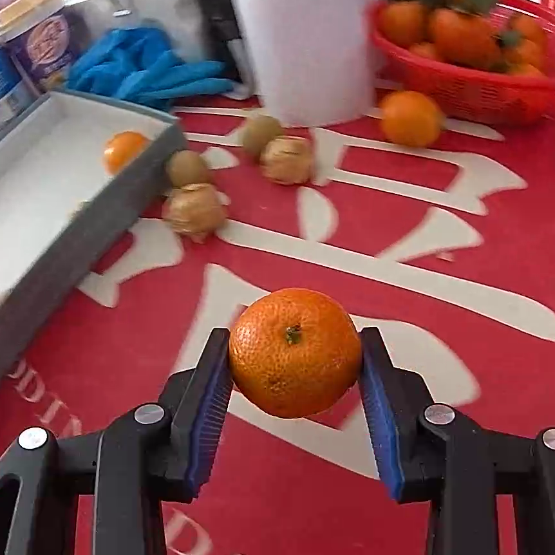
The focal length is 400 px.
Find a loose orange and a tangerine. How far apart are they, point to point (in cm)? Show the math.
Loose orange: at (411, 118), depth: about 20.2 cm
Tangerine: at (295, 351), depth: about 9.0 cm
Gap across the image: about 11.1 cm
Depth gap = 20.2 - 9.0 = 11.2 cm
Straight-line distance = sqrt(gap across the image^2 + depth gap^2) = sqrt(11.1^2 + 11.2^2) = 15.8 cm
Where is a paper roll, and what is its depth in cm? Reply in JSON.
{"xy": [305, 41], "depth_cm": 20.6}
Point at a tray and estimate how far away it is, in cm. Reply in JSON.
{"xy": [47, 285], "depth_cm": 18.2}
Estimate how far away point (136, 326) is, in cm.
18.0
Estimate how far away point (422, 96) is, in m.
0.203
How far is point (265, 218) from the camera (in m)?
0.208
